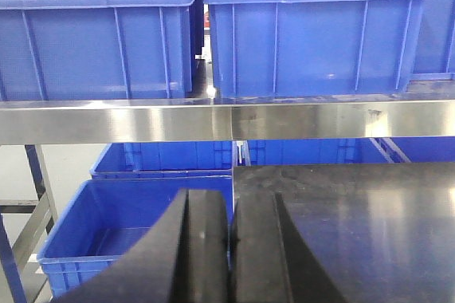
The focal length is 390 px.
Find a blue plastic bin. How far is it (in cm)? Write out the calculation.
Pixel: (285, 41)
Edge pixels: (211, 40), (417, 35)
Apparent span = sqrt((417 - 211)^2 + (40 - 35)^2) = 206 px
Real span: about 32.1 cm
Depth = focal length * real span / apparent span = 390 * 32.1 / 206 = 60.8 cm
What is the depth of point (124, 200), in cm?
111.1
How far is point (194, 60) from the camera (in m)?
0.707
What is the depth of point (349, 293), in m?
0.386
